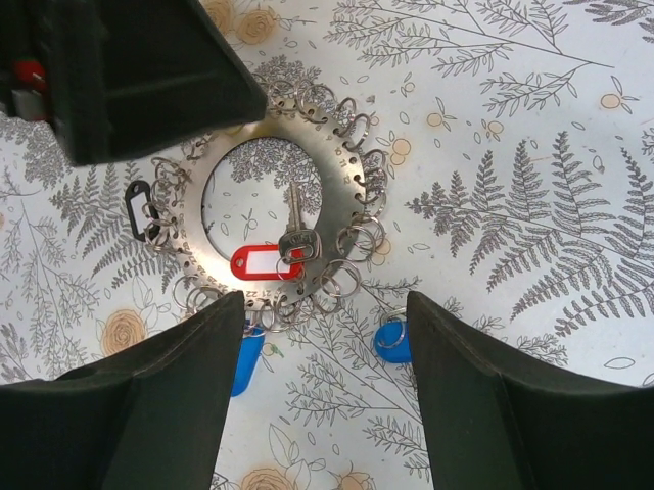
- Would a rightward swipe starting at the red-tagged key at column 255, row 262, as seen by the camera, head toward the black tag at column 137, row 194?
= no
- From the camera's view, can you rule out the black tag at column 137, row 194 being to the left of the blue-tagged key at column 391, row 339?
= no
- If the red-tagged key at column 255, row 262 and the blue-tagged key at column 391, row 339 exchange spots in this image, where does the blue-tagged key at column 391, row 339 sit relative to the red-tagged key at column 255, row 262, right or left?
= left
